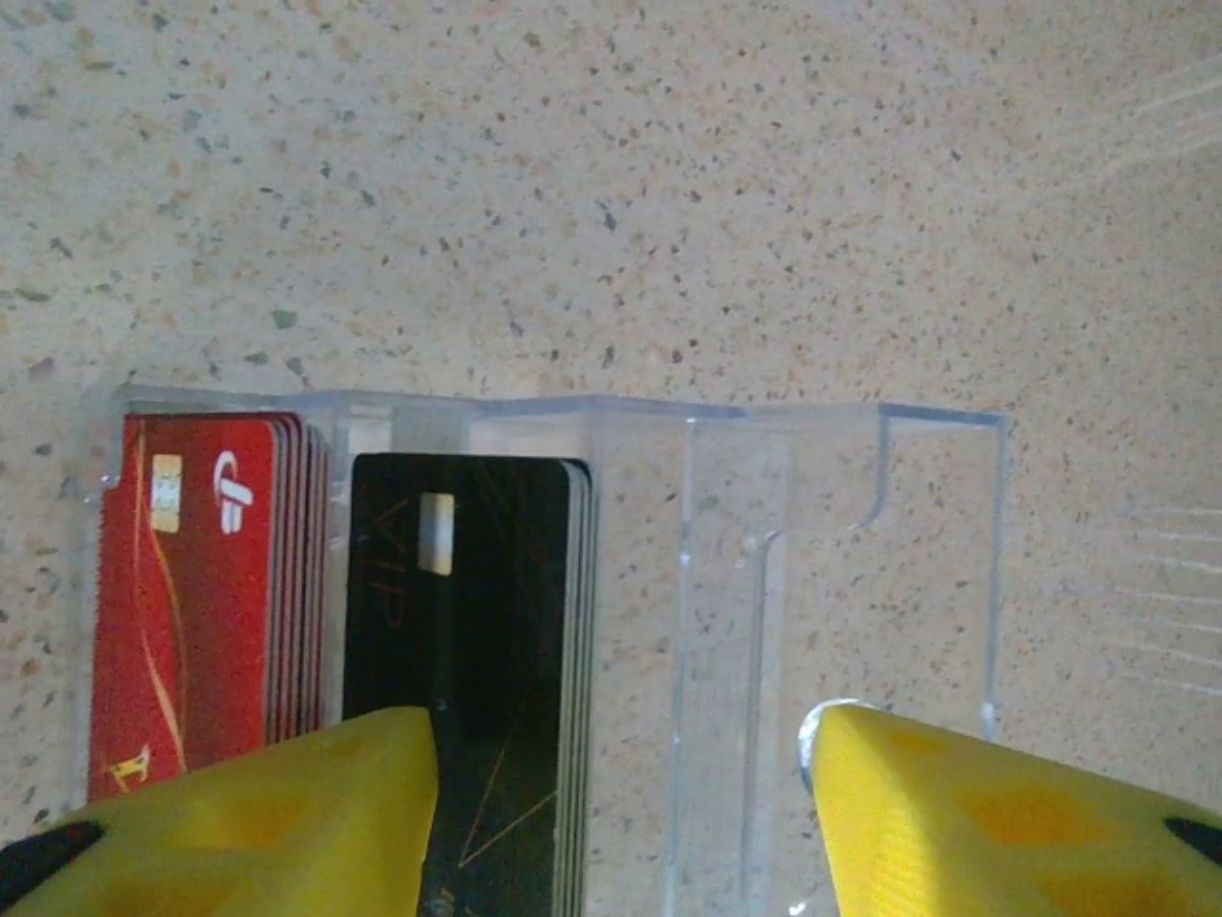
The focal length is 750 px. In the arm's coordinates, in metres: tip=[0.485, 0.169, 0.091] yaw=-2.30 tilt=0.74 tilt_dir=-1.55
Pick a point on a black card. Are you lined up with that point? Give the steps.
Black card: pixel (461, 640)
Going straight down, the gripper lands at: (426, 640)
Offset right in the image ≈ -0.018 m (measured in the arm's xy plane; from this camera angle, the point appears right of the landing spot)
Offset up in the image ≈ 0.013 m
Image right, in the arm's axes = (cos(yaw), sin(yaw)) = (cos(-2.30), sin(-2.30)) = (-0.666, -0.746)
Image up, in the arm's axes = (-sin(yaw), cos(yaw)) = (0.746, -0.666)
Move = offset right · image right + offset up · image up = -0.018 · (-0.666, -0.746) + 0.013 · (0.746, -0.666) = (0.022, 0.005) m
Target = tip + move = (0.485, 0.169) + (0.022, 0.005) = (0.507, 0.174) m
Distance to move = √(0.022² + 0.005²) = 0.023 m
Lined up (within 0.02 m)? 0.023 ≥ 0.02, so no
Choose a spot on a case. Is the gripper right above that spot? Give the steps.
Case: pixel (795, 558)
Going straight down, the gripper lands at: (426, 640)
Offset right in the image ≈ 0.108 m
Offset up in the image ≈ 0.010 m
Image right, in the arm's axes = (cos(yaw), sin(yaw)) = (cos(-2.30), sin(-2.30)) = (-0.666, -0.746)
Image up, in the arm's axes = (-sin(yaw), cos(yaw)) = (0.746, -0.666)
Move = offset right · image right + offset up · image up = 0.108 · (-0.666, -0.746) + 0.010 · (0.746, -0.666) = (-0.064, -0.087) m
Target = tip + move = (0.485, 0.169) + (-0.064, -0.087) = (0.421, 0.082) m
Distance to move = √((-0.064)² + (-0.087)²) = 0.108 m
Lined up (within 0.02 m)? 0.108 ≥ 0.02, so no
